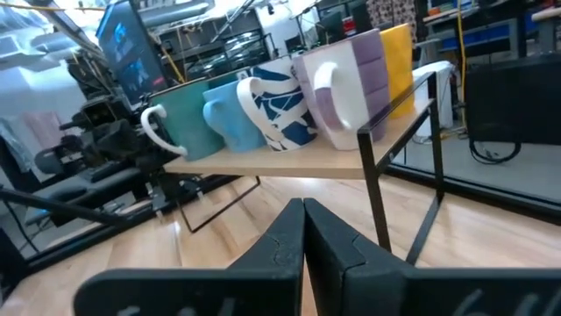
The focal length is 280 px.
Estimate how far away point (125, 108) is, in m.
0.567
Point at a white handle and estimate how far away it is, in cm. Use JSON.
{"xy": [258, 117], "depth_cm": 31.6}
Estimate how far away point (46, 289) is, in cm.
53.9
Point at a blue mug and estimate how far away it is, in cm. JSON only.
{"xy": [226, 118], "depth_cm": 39.1}
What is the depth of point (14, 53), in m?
3.329
